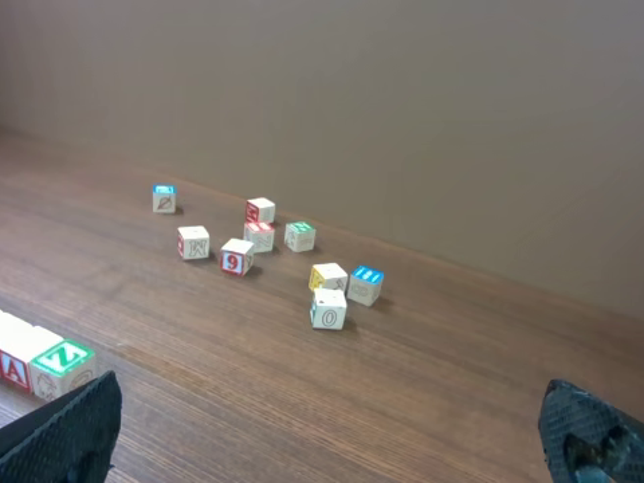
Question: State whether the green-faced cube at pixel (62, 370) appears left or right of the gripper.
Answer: left

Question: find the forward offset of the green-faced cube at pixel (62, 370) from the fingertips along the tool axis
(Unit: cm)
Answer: 15.6 cm

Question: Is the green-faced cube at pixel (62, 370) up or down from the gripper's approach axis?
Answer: down

